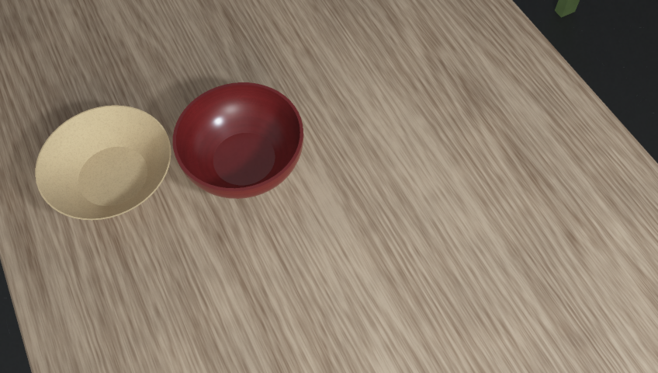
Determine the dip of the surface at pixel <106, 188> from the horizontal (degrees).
0
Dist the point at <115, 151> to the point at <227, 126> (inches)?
5
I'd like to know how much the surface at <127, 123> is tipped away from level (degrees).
46
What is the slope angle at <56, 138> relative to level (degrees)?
47
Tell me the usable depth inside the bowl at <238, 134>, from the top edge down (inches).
2
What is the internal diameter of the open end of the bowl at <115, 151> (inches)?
5
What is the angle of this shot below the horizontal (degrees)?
60
